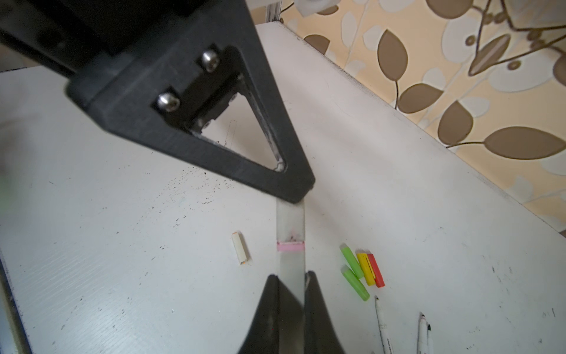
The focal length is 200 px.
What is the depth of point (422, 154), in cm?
46.1
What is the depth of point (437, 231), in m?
0.354
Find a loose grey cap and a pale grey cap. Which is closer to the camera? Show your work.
Loose grey cap: pixel (242, 253), depth ~ 26.0 cm
Pale grey cap: pixel (290, 222), depth ~ 9.2 cm
Compare the depths: 9.2 < 26.0
Answer: pale grey cap
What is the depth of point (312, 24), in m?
0.626
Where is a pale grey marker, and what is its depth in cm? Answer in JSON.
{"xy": [290, 263], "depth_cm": 9.0}
